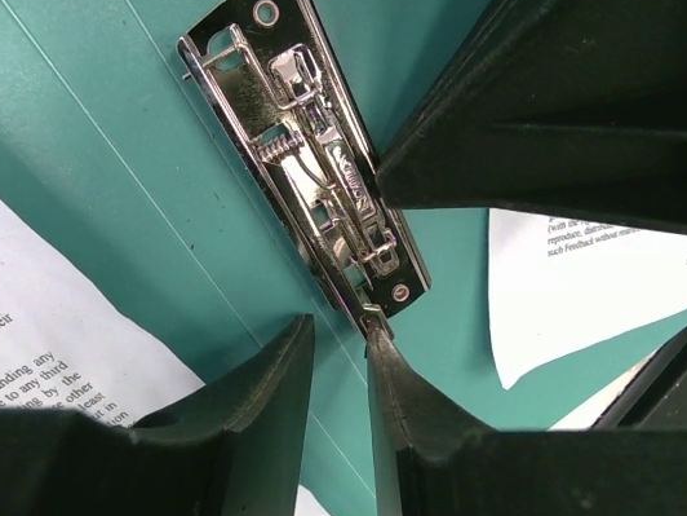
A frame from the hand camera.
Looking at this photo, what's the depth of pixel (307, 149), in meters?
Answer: 0.126 meters.
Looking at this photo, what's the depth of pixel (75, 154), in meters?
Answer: 0.115 meters.
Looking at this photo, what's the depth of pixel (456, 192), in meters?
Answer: 0.122 meters.
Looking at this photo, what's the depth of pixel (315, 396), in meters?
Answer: 0.164 meters.
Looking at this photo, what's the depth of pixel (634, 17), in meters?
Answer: 0.082 meters.
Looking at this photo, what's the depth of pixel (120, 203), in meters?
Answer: 0.122 meters.
